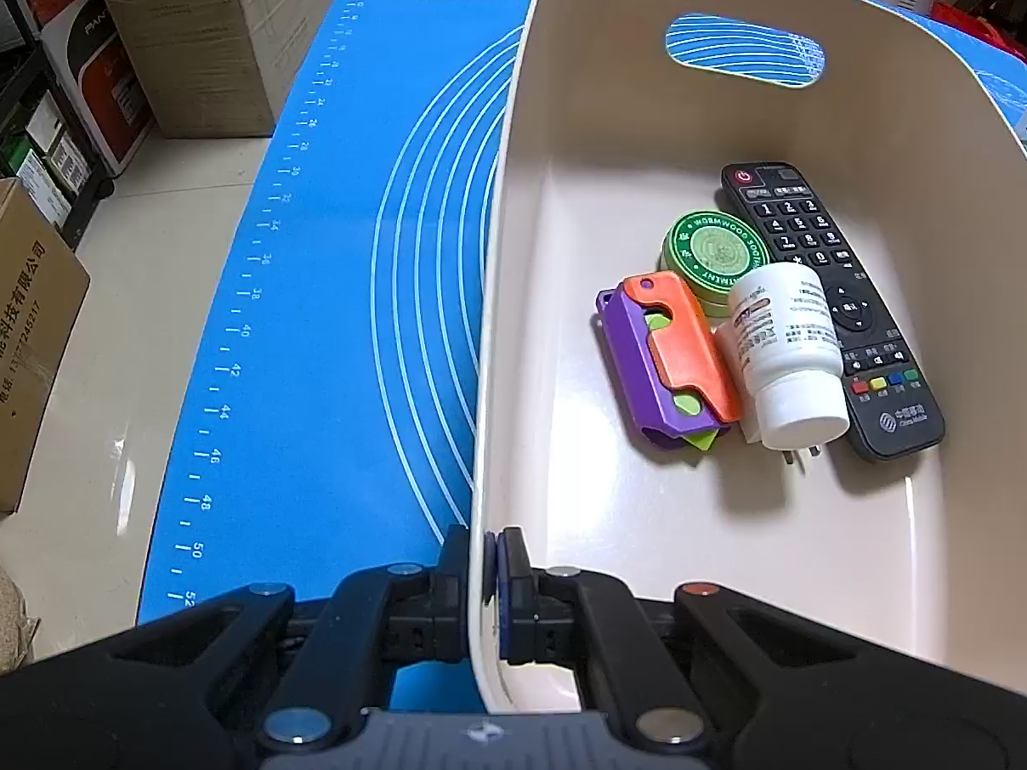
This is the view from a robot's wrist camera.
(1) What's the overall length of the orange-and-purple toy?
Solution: 7.3 centimetres
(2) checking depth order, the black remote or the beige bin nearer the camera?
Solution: The beige bin
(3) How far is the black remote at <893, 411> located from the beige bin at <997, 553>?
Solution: 7.4 centimetres
